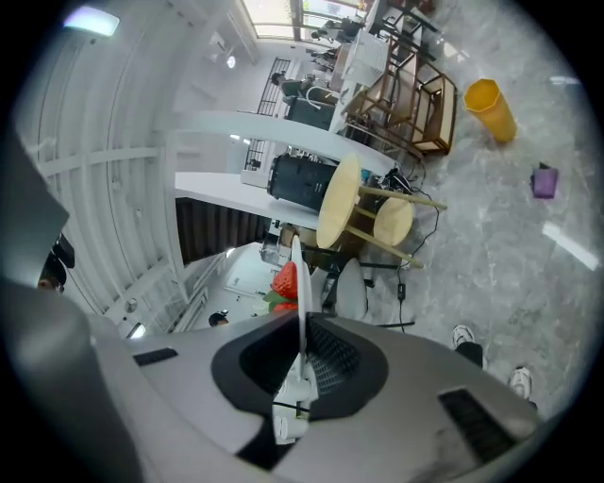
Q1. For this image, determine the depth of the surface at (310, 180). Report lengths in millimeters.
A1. approximately 1255 mm

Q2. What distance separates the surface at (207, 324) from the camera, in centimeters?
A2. approximately 244.7 cm

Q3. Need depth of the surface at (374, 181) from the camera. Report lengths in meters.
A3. approximately 0.918 m

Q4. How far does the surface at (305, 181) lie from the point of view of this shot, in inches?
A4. approximately 49.6 in

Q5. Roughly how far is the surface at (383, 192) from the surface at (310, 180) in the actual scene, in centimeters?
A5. approximately 91.1 cm

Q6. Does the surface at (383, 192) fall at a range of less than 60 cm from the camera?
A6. yep

